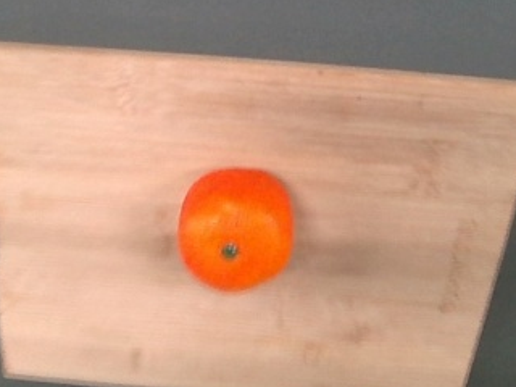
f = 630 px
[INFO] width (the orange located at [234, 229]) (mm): 64
